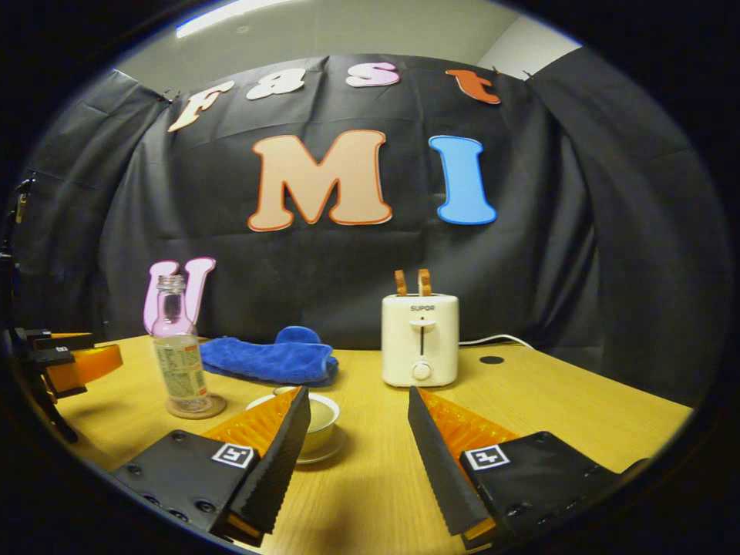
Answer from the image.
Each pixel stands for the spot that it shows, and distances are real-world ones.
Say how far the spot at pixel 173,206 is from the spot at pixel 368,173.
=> About 0.695 m, straight-line.
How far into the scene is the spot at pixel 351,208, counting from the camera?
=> The camera is 0.591 m from the spot at pixel 351,208.
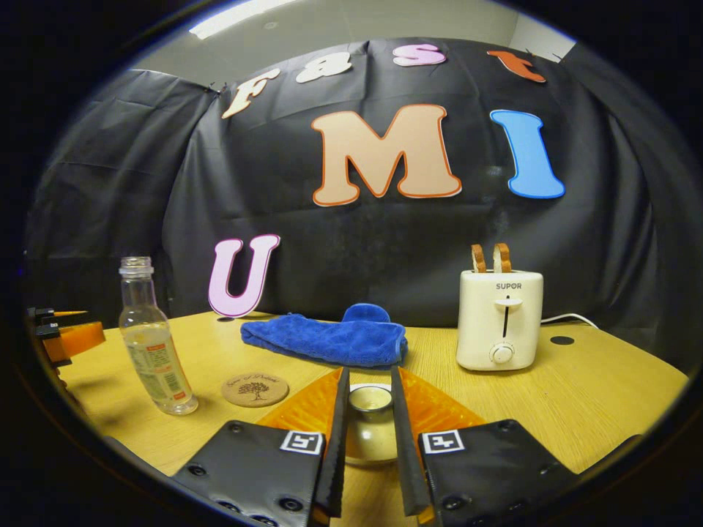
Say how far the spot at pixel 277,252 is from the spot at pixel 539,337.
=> About 0.762 m, straight-line.
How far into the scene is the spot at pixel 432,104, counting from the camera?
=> The camera is 0.468 m from the spot at pixel 432,104.
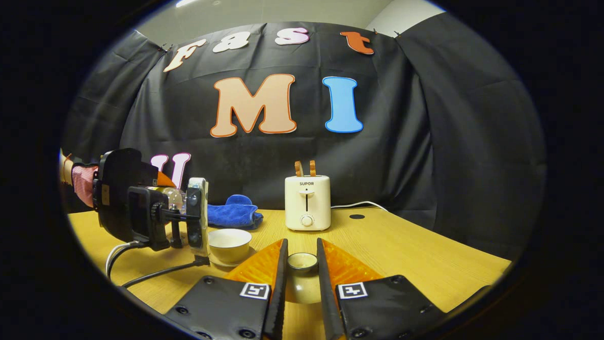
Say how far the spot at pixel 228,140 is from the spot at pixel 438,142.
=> About 0.931 m, straight-line.
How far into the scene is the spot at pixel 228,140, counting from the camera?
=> The camera is 0.650 m from the spot at pixel 228,140.
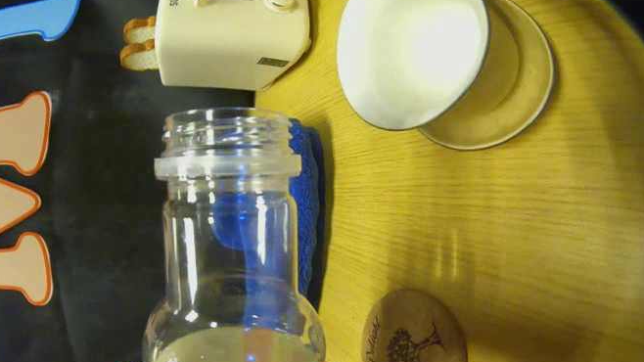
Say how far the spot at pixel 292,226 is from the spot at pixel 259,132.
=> About 0.033 m, straight-line.
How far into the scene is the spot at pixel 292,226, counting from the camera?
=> The camera is 0.092 m from the spot at pixel 292,226.
